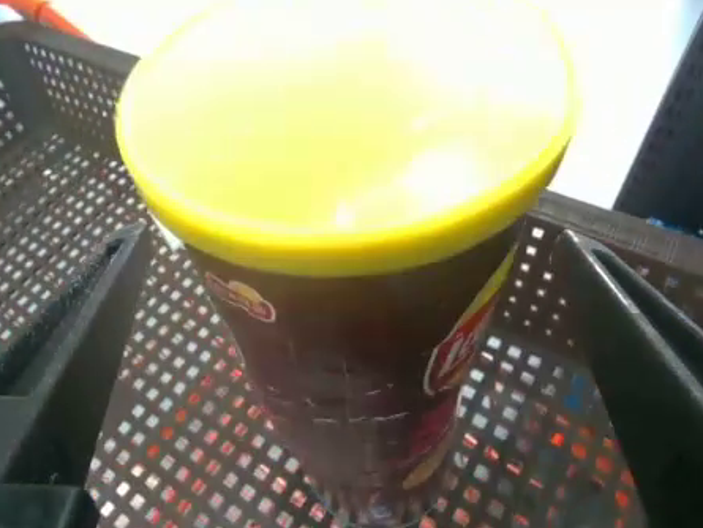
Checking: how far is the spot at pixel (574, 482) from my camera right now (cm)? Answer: Approximately 26.1 centimeters.
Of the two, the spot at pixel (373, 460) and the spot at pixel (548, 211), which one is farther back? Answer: The spot at pixel (548, 211) lies farther out.
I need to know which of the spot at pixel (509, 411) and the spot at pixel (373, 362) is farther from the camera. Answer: The spot at pixel (509, 411), by depth.
